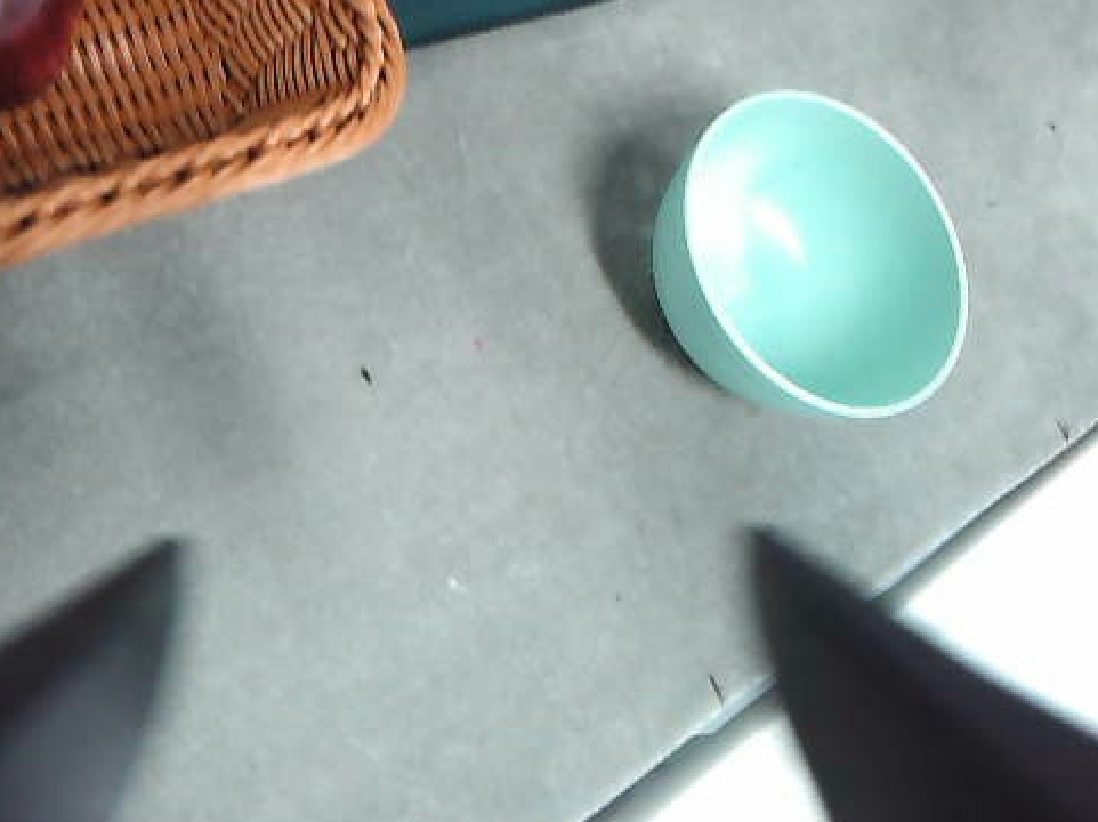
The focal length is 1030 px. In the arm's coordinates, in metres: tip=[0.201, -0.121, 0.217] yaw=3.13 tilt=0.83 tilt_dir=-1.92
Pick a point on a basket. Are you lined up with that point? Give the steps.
Basket: at (236, 58)
Where the gripper would land if lowered straight down: (232, 682)
Error right in the image ~ -0.020 m
Error up in the image ~ 0.190 m
Image right, in the arm's axes = (cos(yaw), sin(yaw)) = (cos(3.13), sin(3.13)) = (-1.000, 0.012)
Image up, in the arm's axes = (-sin(yaw), cos(yaw)) = (-0.012, -1.000)
Move = error right * image right + error up * image up = -0.020 * (-1.000, 0.012) + 0.190 * (-0.012, -1.000) = (0.018, -0.190) m
Goal = tip + move = (0.201, -0.121) + (0.018, -0.190) = (0.219, -0.311) m
Length of the move = sqrt(0.018**2 + (-0.190)**2) = 0.191 m
Lined up (within 0.02 m)? 0.191 >= 0.02, so no
